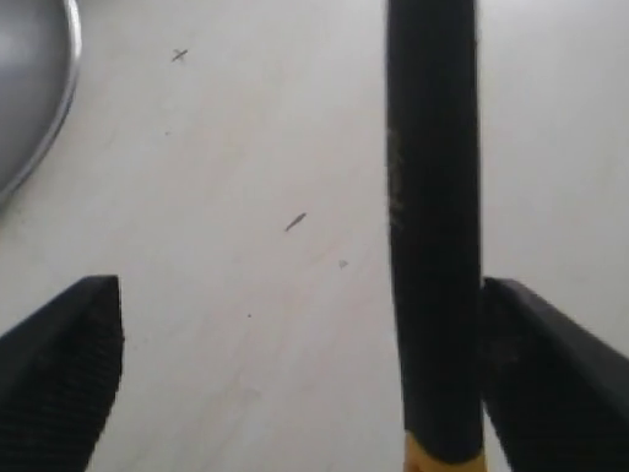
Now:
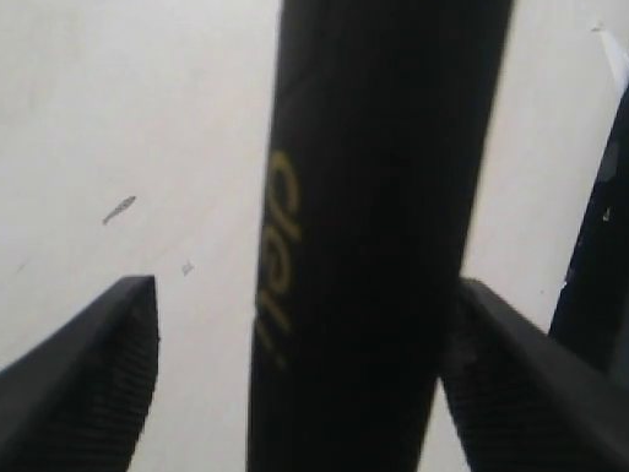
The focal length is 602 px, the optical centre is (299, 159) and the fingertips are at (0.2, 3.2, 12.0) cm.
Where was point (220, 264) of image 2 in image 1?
[366, 261]
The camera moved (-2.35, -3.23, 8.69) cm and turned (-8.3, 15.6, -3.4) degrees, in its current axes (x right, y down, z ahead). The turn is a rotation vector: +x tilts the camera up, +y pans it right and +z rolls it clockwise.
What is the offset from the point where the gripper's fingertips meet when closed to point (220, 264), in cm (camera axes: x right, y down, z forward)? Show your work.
Match in image 1: (366, 261)
Lens distortion: small
With the camera's turn undone = (366, 261) rotated by (8.3, -15.6, 3.4) degrees = (197, 172)
Parallax in y = 172 - 264 = -92 px
Pixels from centre = 172 - 159 = 13 px
Depth = (focal length · move down - pixels from centre · move ahead) / parallax = (602 · (-3.23) - 13 · 8.69) / (-92) = (-1944.46 - 112.97) / (-92) = -2057.43 / (-92) = 22.4 cm
Right of the camera = (x - centre x) · depth / focal length = (220 - 299) · 22.4 / 602 = -2.9 cm
Down from the camera = (y - centre y) · depth / focal length = (264 - 159) · 22.4 / 602 = 3.9 cm
From the fingertips = (right, down, depth) - fingertips = (-2.9, 3.9, 22.4) - (0.2, 3.2, 12.0) = (-3.1, 0.7, 10.4) cm
Is that point where the fingertips would close? no
